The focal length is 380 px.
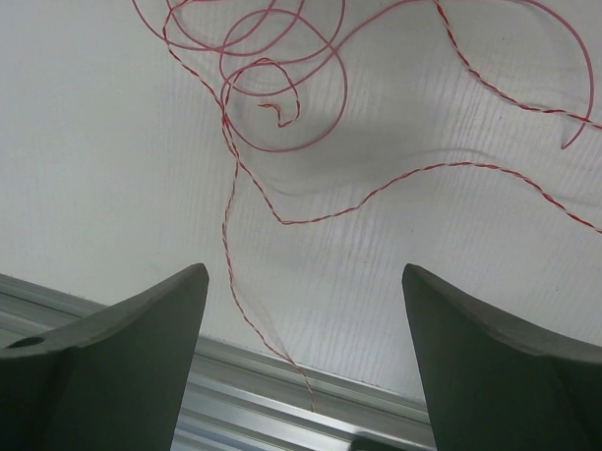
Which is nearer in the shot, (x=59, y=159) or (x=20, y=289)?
(x=59, y=159)

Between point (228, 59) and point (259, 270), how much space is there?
0.131 m

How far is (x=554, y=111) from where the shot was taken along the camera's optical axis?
0.191m

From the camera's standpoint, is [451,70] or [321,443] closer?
[451,70]

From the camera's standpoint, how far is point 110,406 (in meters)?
0.079

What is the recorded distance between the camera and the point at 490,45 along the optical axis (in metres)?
0.188

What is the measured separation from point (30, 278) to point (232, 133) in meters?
0.212

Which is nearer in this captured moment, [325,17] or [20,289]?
[325,17]

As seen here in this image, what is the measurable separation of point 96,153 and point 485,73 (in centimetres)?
23.7

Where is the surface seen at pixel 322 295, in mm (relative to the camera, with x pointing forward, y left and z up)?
(254, -14, -46)

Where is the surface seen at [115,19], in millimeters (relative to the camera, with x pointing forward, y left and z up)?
(222, 107, 119)

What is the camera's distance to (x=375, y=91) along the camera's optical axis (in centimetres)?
20.6

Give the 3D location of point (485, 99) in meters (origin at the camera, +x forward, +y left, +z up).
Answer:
(0.196, -0.095, 0.065)

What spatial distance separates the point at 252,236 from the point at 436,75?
14.2 cm

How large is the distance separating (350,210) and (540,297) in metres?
0.123

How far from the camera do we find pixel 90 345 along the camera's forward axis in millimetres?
74

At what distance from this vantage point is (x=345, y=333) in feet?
0.852

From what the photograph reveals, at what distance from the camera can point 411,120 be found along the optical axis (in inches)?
8.13

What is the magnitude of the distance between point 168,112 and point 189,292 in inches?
5.67

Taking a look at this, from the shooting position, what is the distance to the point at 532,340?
7.7 centimetres

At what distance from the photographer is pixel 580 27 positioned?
0.583 ft

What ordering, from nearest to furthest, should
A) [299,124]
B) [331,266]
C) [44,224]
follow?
[299,124], [331,266], [44,224]

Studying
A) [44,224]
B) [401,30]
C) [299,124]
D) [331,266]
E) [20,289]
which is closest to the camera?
[401,30]
